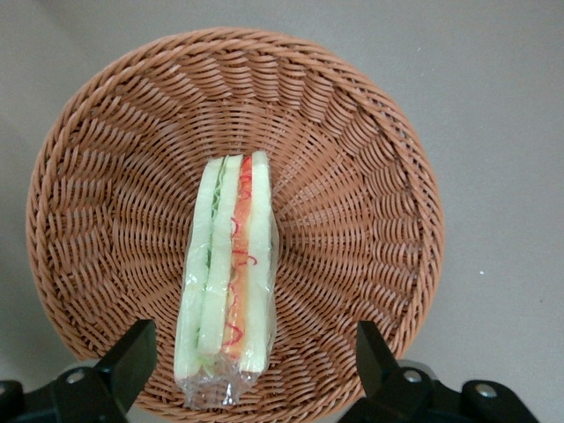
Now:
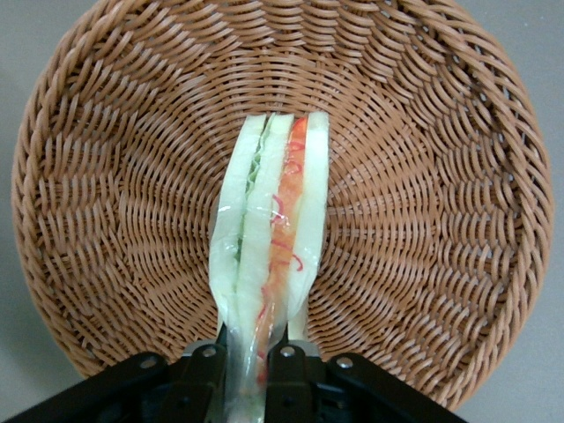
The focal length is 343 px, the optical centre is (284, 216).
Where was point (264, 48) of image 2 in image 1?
[225, 100]
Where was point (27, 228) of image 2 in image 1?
[40, 254]
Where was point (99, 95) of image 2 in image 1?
[94, 144]
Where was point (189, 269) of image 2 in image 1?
[175, 278]
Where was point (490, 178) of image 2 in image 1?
[399, 193]
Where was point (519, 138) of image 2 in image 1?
[413, 165]
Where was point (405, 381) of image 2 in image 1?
[353, 354]
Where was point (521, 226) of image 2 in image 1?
[421, 228]
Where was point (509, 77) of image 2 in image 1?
[402, 123]
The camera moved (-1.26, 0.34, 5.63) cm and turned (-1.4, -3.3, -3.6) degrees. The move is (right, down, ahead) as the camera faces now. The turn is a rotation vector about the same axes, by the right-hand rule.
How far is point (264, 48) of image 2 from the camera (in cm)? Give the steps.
Match in image 1: (225, 100)
Lens distortion: small
With the camera's turn undone = (225, 100) rotated by (1.4, 3.3, 3.6) degrees = (252, 89)
Parallax in y = 89 − 48 = 41 px
Pixels from centre = 89 − 216 = -127 px
Depth = (focal length × move down − pixels from centre × move ahead) / parallax = (343 × 0.34 − (-127) × 5.63) / 41 = (116.62 − (-715.01)) / 41 = 831.63 / 41 = 20.3 cm
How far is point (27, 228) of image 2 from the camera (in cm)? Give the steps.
Match in image 1: (40, 254)
Lens distortion: small
With the camera's turn undone = (40, 254) rotated by (1.4, 3.3, 3.6) degrees = (67, 230)
Parallax in x = 67 − 27 = 40 px
Pixels from centre = 67 − 284 = -217 px
Depth = (focal length × move right − pixels from centre × move ahead) / parallax = (343 × (-1.26) − (-217) × 5.63) / 40 = (-432.18 − (-1221.71)) / 40 = 789.53 / 40 = 19.7 cm
